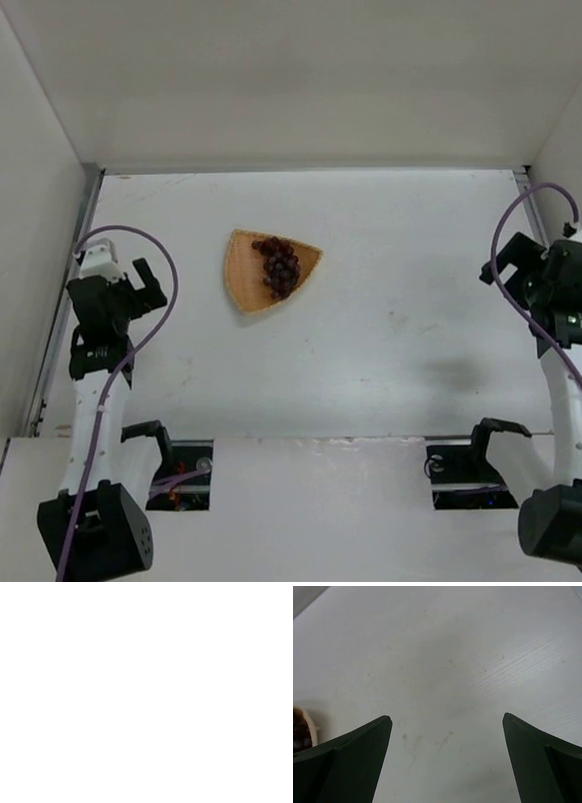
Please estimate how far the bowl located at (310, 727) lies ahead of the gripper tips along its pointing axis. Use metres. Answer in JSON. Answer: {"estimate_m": 0.140}
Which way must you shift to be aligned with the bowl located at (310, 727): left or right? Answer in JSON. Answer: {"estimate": "left"}
